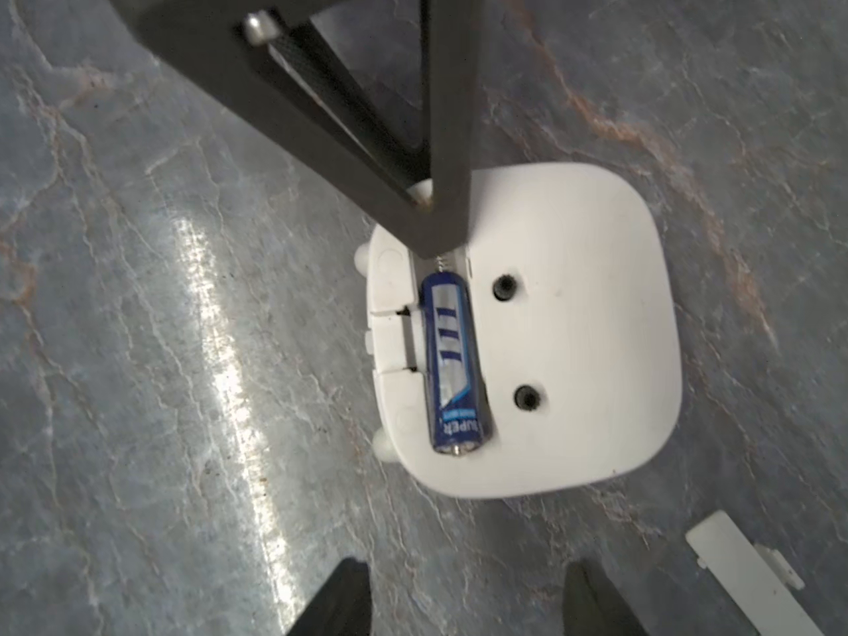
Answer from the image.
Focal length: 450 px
Does the TCP fall short of the alarm after 20 mm along its heading?
=> yep
The cover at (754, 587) sits on which side of the fingers, left or right? Reply in plain English.
=> That's right.
how far should the hand go to the side and up or down to be in front of the battery
No need to be exact. Reply in plain English.
=> 3 mm to the left and 28 mm up.
teleop check: sideways distance from claw to the alarm? No need to be exact. Reply in plain English.
=> Approximately 29 mm to the right.
